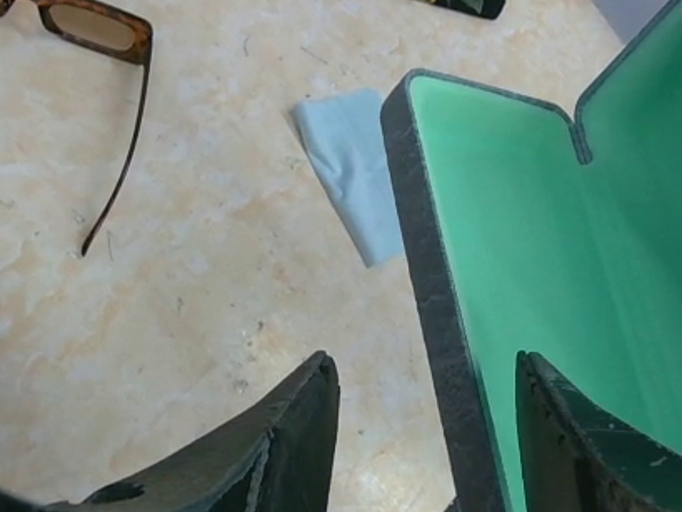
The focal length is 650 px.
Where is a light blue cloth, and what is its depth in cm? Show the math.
Position in the image: (339, 127)
Edge pixels: (335, 96), (367, 265)
Size in the image = √((367 - 335)² + (265 - 96)²) = 172 px
Physical size ≈ 14.1 cm
Distance = focal length · physical size / size in the image = 650 · 14.1 / 172 = 53.3 cm
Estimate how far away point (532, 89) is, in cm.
64.8
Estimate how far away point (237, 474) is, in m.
0.081
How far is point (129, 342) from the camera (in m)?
0.397
